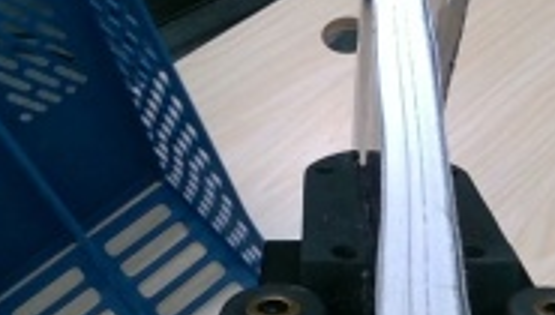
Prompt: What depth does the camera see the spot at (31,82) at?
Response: 16.3 in

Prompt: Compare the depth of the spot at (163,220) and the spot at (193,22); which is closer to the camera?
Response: The spot at (163,220)

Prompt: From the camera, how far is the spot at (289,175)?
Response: 21.4 in

